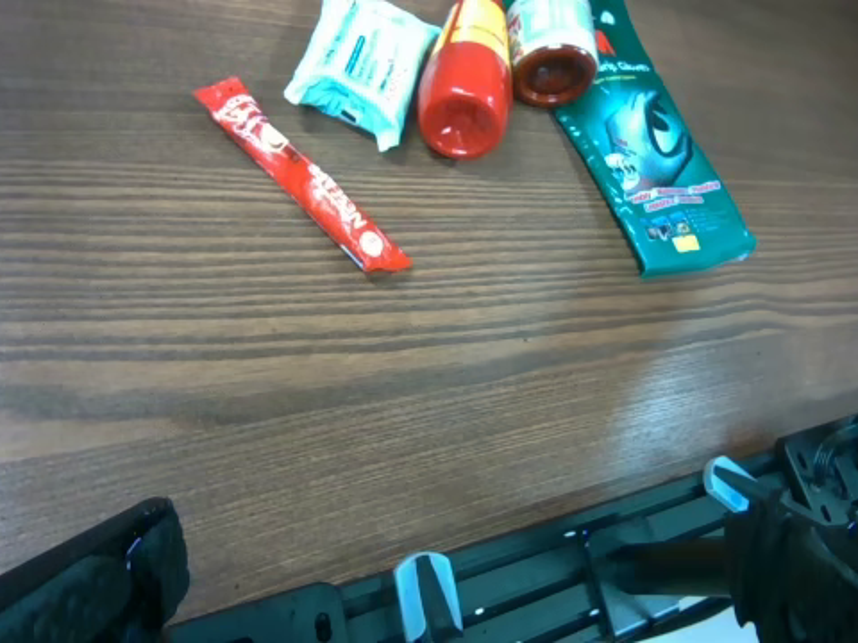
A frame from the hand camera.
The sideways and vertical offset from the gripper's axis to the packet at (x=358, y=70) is 6.5 centimeters to the left and 5.5 centimeters up.
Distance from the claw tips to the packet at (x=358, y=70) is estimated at 32.6 centimeters.
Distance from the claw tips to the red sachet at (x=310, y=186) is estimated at 27.4 centimeters.
